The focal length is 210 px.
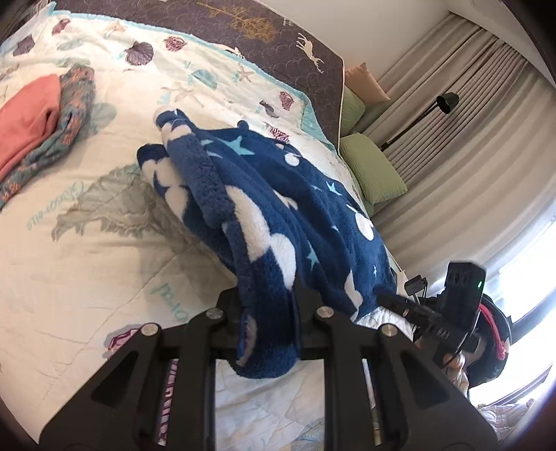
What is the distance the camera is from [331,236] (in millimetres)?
261

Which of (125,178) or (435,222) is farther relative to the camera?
(435,222)

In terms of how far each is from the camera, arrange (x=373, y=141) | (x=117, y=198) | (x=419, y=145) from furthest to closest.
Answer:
(x=373, y=141), (x=419, y=145), (x=117, y=198)

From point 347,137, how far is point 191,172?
1.444 m

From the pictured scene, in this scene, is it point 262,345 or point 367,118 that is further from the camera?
point 367,118

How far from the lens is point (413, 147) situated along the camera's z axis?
115.9 centimetres

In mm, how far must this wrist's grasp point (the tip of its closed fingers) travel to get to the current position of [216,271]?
93

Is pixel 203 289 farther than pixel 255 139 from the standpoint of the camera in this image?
No

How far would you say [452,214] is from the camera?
3.224ft

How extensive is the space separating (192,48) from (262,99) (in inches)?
13.50

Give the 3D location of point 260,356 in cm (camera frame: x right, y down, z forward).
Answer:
(-0.4, 6.0, 8.4)

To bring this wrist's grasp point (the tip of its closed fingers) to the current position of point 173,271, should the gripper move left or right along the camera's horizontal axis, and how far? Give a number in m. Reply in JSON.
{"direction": "left", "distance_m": 0.087}

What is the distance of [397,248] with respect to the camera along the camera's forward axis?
1.270 meters

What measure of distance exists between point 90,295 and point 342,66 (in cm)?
160.0

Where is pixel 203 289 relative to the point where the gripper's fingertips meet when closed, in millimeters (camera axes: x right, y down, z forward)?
(-61, 26, 56)

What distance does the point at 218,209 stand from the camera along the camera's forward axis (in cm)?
10.6

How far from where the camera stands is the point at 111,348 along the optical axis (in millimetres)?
109

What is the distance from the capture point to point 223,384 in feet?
0.463

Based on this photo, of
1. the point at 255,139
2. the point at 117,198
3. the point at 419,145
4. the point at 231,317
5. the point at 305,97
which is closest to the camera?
the point at 231,317

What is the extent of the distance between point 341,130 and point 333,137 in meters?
0.318

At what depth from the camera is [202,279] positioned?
19.3 centimetres

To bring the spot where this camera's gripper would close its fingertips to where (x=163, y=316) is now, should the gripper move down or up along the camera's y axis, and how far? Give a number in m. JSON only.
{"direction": "down", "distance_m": 0.041}

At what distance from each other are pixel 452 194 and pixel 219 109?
1382 millimetres

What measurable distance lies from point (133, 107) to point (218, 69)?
0.464 metres

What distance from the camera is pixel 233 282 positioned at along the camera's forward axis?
21.1 centimetres

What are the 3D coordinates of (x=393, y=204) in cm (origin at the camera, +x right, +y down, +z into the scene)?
(84.1, -13.4, 128.3)

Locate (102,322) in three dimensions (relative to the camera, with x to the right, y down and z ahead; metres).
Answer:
(-0.130, 0.077, 0.117)
